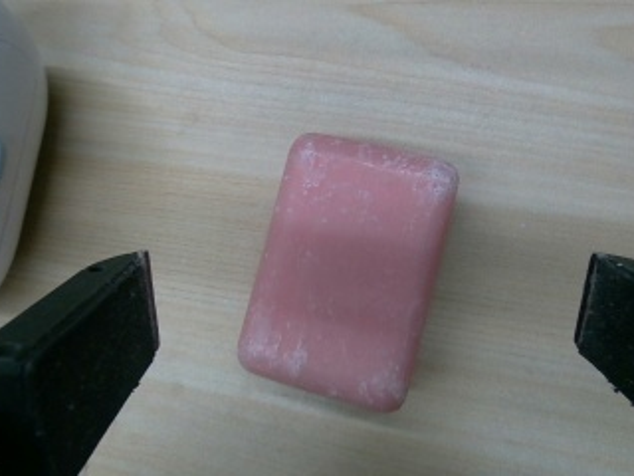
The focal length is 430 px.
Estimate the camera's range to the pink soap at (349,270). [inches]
Around 4.9in
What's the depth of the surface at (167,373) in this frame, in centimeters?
Around 16.3cm
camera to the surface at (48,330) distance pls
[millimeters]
Around 63mm
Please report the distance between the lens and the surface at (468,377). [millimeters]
Around 143mm
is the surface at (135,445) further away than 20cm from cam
No
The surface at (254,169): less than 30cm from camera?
Yes
